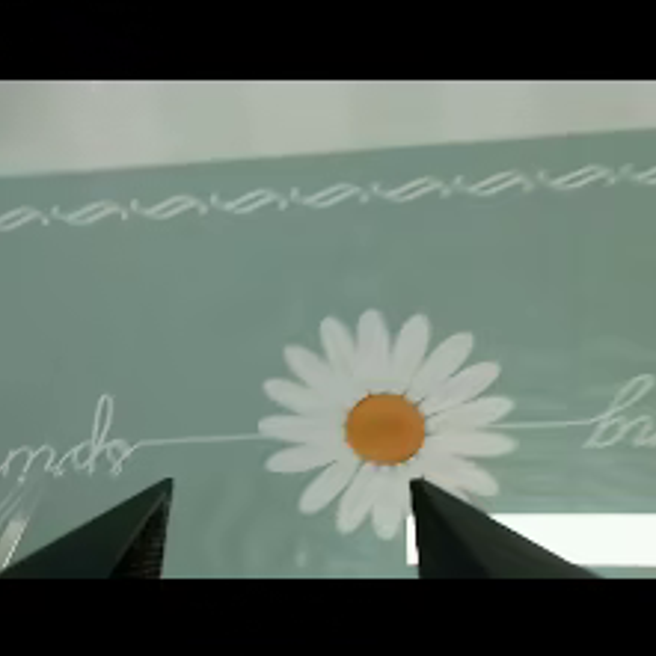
> What depth would a depth sensor at the camera report for pixel (345, 138)?
(A) 298 millimetres (B) 571 millimetres
A
> What's the distance to pixel (235, 408) from the camera position?
(A) 323 millimetres (B) 666 millimetres
A
> Depth estimate for pixel (221, 188), please.
(A) 1387 millimetres (B) 300 millimetres (C) 645 millimetres
B
